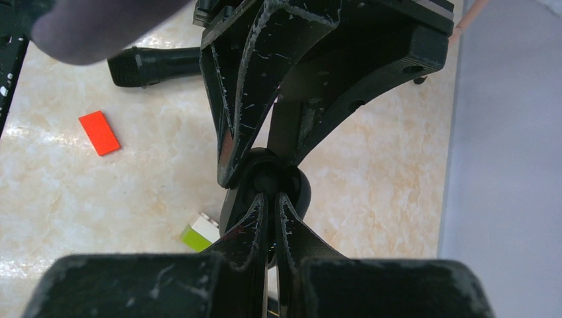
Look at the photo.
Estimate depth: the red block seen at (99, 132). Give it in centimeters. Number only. 34.2
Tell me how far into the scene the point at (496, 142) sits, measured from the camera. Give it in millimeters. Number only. 543
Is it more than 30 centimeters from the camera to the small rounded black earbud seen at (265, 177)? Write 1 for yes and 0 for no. 0
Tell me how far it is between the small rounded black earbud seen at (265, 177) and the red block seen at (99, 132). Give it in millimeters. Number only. 284
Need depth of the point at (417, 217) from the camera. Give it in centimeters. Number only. 55.4
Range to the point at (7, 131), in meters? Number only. 0.319
